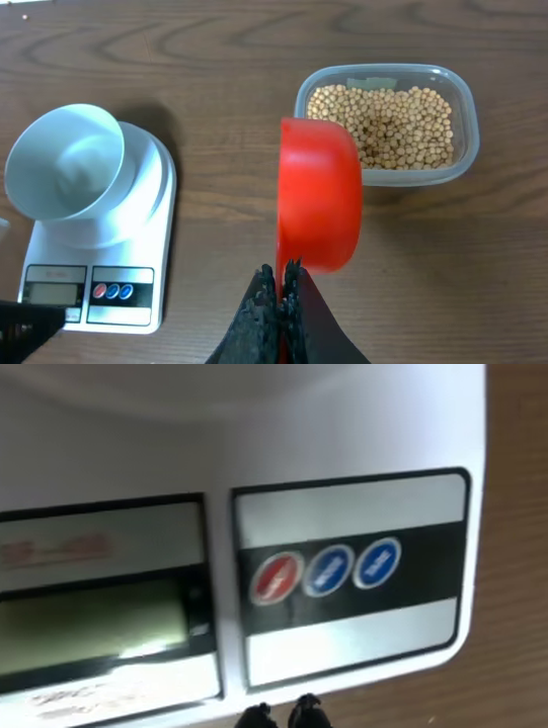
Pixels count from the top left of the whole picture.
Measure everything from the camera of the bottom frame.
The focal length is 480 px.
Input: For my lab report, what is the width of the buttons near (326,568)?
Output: 1.1 centimetres
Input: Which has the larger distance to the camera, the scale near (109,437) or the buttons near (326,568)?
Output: The buttons
